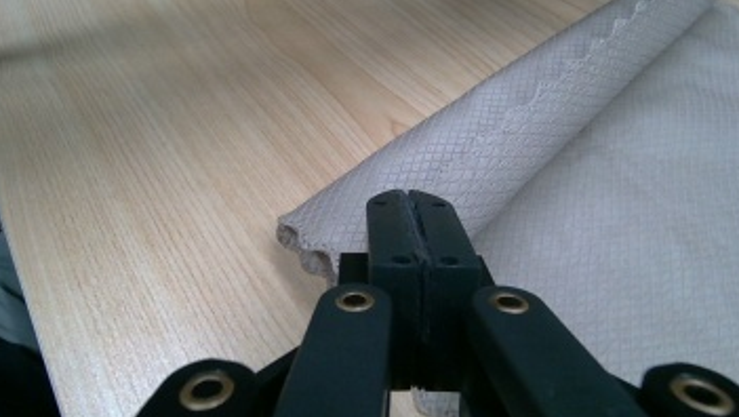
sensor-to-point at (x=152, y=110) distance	191 mm
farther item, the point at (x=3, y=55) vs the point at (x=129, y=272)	the point at (x=3, y=55)
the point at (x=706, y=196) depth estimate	162 mm
